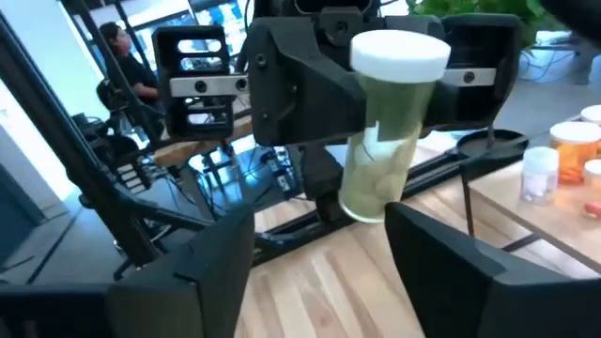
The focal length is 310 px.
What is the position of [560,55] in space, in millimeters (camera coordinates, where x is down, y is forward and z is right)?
(-1118, 3066, 2646)

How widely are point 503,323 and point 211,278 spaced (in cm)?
5.7

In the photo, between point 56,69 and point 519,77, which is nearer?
point 56,69

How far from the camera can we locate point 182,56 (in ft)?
0.512

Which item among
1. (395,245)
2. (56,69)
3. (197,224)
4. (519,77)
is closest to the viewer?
(395,245)

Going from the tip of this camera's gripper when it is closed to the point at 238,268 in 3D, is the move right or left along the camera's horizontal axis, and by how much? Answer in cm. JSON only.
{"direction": "left", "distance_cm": 2.7}

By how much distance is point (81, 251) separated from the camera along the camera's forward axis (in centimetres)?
244.0

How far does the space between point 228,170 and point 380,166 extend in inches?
108.20

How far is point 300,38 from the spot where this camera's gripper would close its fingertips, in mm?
76

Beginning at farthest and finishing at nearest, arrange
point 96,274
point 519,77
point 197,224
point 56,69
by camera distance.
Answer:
point 519,77 > point 56,69 > point 96,274 > point 197,224

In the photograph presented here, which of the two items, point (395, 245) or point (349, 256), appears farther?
point (349, 256)

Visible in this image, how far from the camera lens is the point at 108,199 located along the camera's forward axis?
0.473 m

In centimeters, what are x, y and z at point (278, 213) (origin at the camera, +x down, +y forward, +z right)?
(11.6, 75.2, -5.1)

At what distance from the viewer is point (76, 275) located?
2.135 meters

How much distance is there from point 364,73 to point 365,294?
1.549 feet

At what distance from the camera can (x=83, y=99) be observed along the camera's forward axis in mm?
2967

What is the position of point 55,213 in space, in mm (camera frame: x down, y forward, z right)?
(507, 3241, -2605)

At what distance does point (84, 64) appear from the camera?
2896 mm

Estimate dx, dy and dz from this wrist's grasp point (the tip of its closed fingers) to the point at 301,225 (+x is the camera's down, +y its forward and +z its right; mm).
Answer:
(111, 558, -5)

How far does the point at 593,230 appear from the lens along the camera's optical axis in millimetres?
305

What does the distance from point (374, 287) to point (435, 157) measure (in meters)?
0.374

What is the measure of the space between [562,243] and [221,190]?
8.105 feet

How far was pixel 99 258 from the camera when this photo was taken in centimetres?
225.1

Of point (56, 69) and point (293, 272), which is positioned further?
point (56, 69)

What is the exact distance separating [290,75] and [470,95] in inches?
4.42

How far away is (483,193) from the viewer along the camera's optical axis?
15.66 inches

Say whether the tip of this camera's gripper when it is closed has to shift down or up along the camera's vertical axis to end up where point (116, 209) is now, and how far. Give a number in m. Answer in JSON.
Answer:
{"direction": "down", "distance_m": 0.051}
